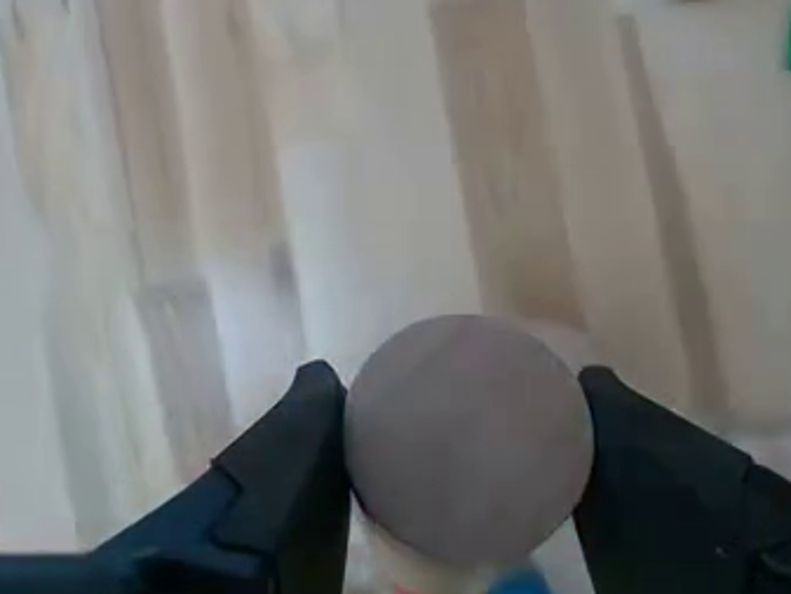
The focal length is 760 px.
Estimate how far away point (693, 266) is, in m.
0.364
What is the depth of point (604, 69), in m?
0.370
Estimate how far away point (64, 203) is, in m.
0.381
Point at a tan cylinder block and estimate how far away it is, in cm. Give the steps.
Location: (472, 430)
Edges: (469, 315), (469, 571)
Apparent span = 571 − 315 = 256 px
True span ≈ 3.1 cm
Distance from the camera = focal length × true span ÷ apparent span = 760 × 3.1 ÷ 256 = 9.2 cm
